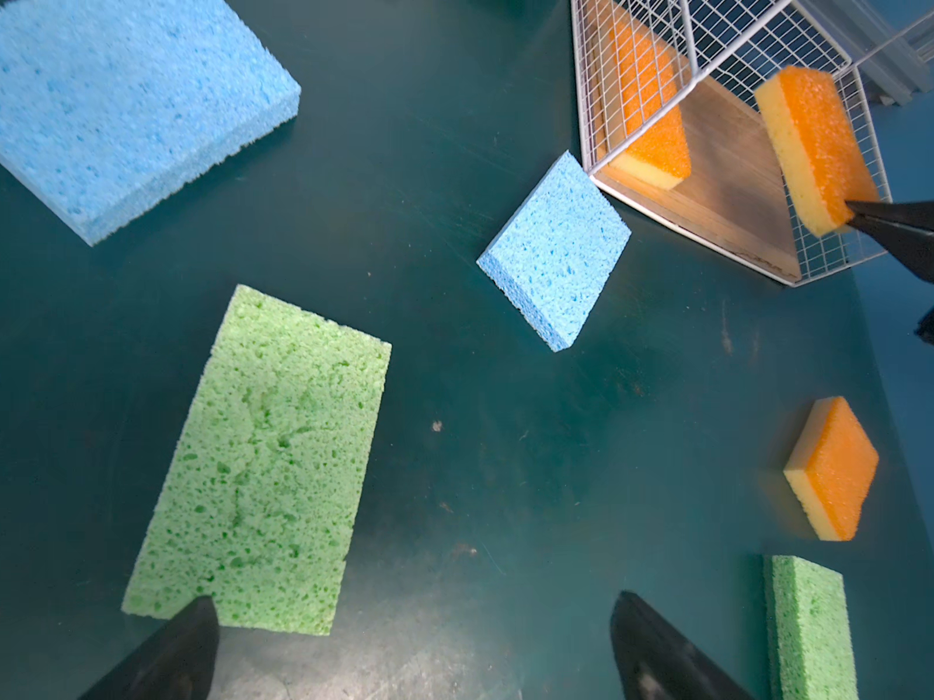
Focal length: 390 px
First claim: the orange sponge at (832, 465) is nearer the camera than the hidden green sponge at (248, 538). Second claim: the hidden green sponge at (248, 538) is nearer the camera than the orange sponge at (832, 465). Which is true, the first claim or the second claim?
A) the second claim
B) the first claim
A

If someone wrongly assumed the orange sponge at (832, 465) and the blue sponge at (108, 95) were equally far from the camera, would they underestimate or overestimate how big the orange sponge at (832, 465) is compared with the blue sponge at (108, 95)?
A) overestimate
B) underestimate
B

Reading the image from its right edge, does the orange sponge at (832, 465) come later than the hidden green sponge at (248, 538)?
A) yes
B) no
B

If rows were numbered upward starting from the bottom edge, which of the orange sponge at (832, 465) or the blue sponge at (108, 95) would be in a lower-numbered row?
A) the orange sponge
B) the blue sponge
A

Would a sideways shift to the camera's right take the gripper away from or toward the orange sponge at (832, 465)?
A) away from
B) toward
B

Tearing strips off a print of this image starting at its bottom, which of the blue sponge at (108, 95) or the hidden green sponge at (248, 538) is torn away first?
A) the blue sponge
B) the hidden green sponge
B

